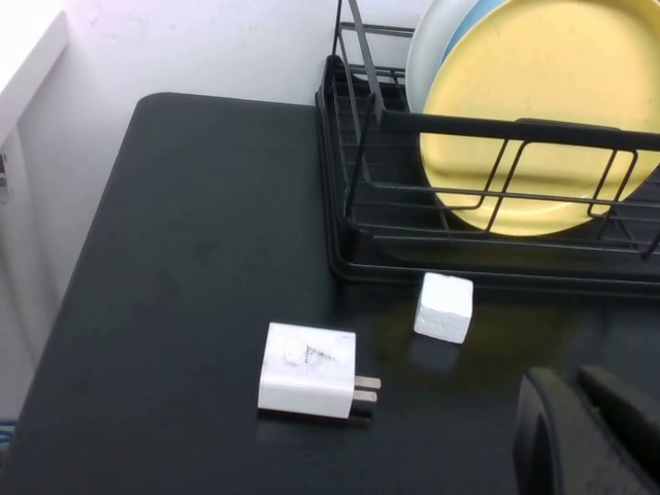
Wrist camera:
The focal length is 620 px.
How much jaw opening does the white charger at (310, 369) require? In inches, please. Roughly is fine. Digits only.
3
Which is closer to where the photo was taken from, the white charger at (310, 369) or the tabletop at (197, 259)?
white charger
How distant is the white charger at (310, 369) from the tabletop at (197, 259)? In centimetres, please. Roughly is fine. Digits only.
15
